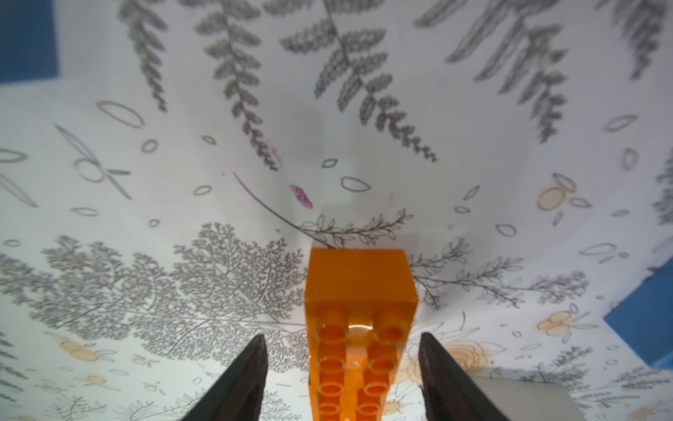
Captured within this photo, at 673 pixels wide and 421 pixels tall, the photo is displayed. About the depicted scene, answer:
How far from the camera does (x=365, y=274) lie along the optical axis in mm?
70

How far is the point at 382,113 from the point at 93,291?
119mm

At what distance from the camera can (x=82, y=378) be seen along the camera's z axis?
124mm

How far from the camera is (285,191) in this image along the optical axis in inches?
2.65

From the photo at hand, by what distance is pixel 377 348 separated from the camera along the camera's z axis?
7.1 centimetres

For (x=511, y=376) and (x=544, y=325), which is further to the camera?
(x=511, y=376)

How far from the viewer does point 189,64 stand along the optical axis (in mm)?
51

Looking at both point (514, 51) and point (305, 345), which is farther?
point (305, 345)

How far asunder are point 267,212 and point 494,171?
6.5 centimetres

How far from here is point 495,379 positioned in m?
0.128

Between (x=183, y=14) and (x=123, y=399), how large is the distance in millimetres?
192

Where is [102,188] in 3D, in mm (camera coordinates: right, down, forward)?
(-67, -6, 66)

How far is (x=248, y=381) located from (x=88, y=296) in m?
0.072

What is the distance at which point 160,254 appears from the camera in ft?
0.261

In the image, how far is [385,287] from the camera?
66mm

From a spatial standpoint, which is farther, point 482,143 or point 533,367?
point 533,367

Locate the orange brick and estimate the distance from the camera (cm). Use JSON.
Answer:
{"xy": [361, 292], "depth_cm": 6.5}

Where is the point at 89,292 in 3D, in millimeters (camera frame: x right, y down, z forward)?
(-95, 28, 89)
